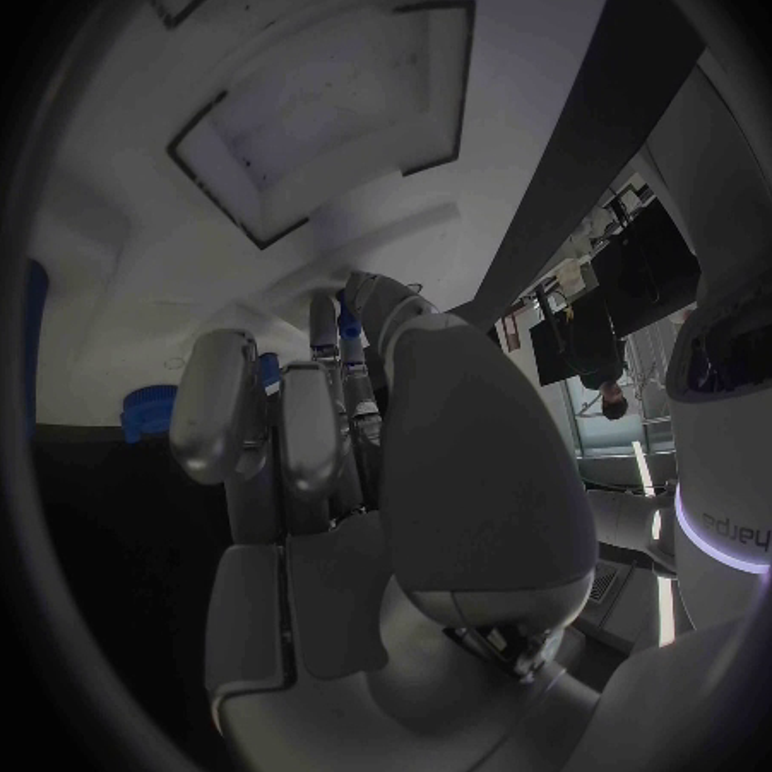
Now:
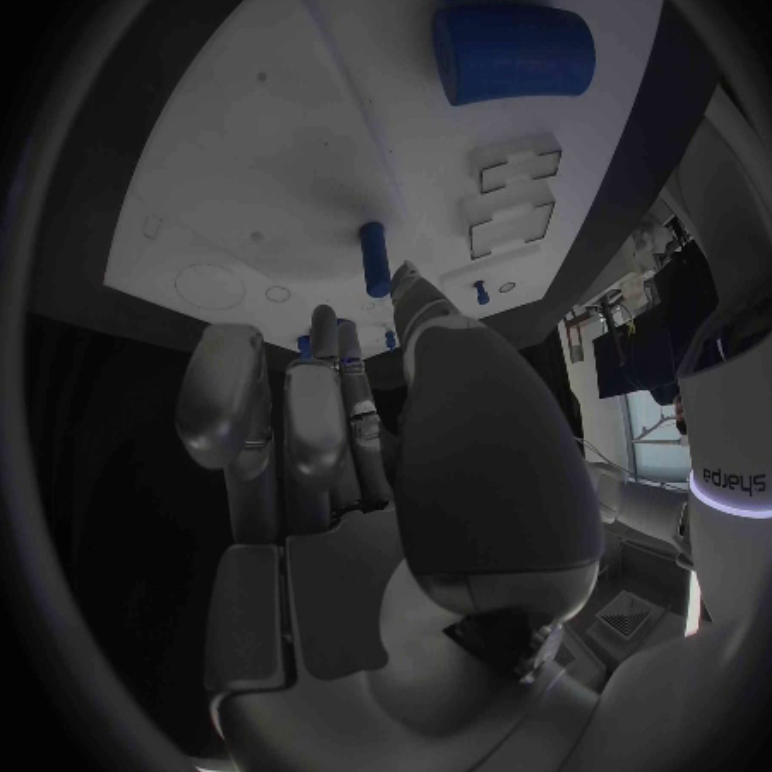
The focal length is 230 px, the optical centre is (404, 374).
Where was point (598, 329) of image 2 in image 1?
[534, 317]
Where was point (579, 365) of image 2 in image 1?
[516, 353]
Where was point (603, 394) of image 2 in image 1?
[544, 381]
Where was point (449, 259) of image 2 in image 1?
[255, 260]
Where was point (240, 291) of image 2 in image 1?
out of view
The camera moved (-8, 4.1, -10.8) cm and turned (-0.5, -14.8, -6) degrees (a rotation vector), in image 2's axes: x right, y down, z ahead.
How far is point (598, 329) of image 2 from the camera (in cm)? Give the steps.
In image 1: (534, 317)
Lens distortion: too large to triangulate
Depth ≈ 253.5 cm
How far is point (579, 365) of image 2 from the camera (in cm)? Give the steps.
In image 1: (516, 353)
Lens distortion: too large to triangulate
Depth ≈ 264.0 cm
